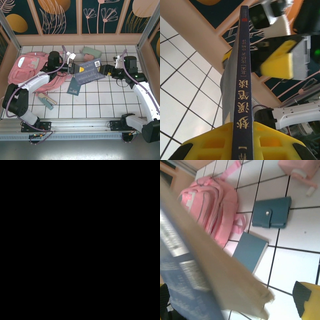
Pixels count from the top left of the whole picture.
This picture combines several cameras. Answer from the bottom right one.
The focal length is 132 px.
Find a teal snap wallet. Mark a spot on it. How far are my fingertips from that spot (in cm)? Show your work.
Where the fingertips would meet: at (230, 289), depth: about 9.3 cm
Teal snap wallet: at (272, 213), depth: about 34.2 cm
Ahead = object depth - fingertip depth = 34.2 - 9.3 = 24.9 cm
Right of the fingertips: about 11.6 cm
Down from the fingertips: about -10.7 cm
Total distance = sqrt(ahead^2 + right^2 + down^2) = sqrt(24.9^2 + 11.6^2 + (-10.7)^2) = 29.5 cm
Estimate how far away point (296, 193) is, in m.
0.327
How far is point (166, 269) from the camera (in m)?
0.152
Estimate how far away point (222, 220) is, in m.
0.419
